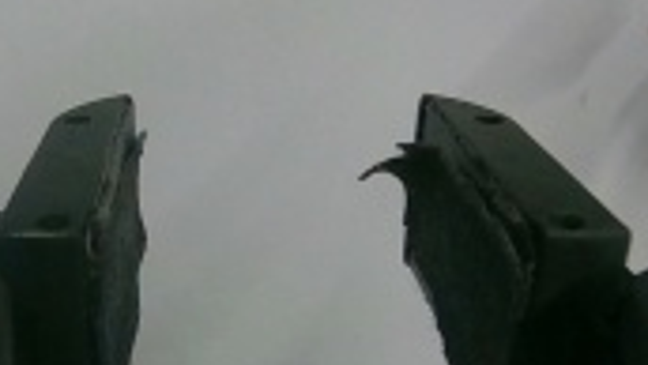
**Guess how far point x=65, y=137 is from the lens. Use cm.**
The camera is 9.6 centimeters from point x=65, y=137.

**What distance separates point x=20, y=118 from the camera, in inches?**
Somewhere near 6.9 inches.

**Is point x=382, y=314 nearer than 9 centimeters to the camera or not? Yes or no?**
no

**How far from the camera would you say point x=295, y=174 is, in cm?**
Maybe 18.9 centimeters.

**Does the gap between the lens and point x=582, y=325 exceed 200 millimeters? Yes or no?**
no

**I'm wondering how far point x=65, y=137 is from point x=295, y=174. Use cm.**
The distance is about 9.6 centimeters.

